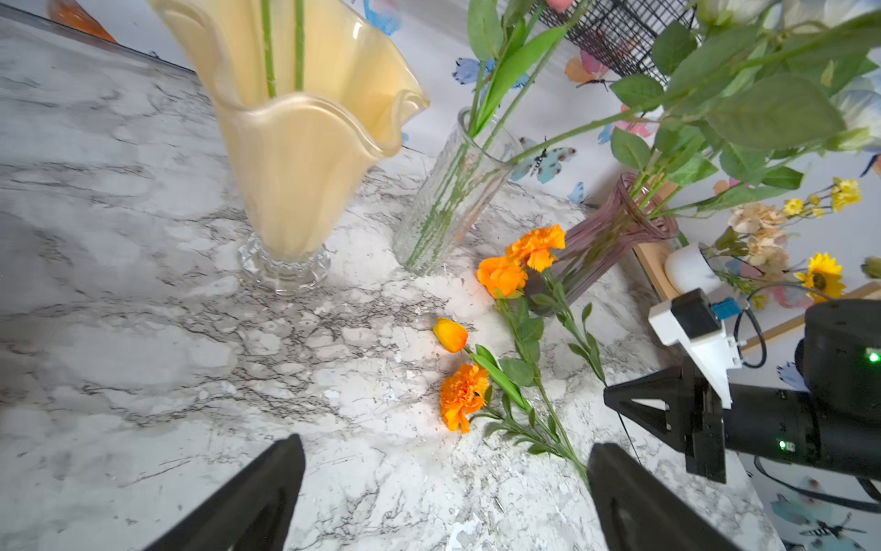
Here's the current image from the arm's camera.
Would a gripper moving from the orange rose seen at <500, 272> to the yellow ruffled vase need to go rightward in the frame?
No
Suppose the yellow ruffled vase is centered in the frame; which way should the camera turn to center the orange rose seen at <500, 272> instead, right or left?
Right
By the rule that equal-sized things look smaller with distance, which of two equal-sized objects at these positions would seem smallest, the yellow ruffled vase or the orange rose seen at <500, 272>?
The orange rose
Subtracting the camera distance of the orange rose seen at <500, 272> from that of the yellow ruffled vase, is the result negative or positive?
Negative
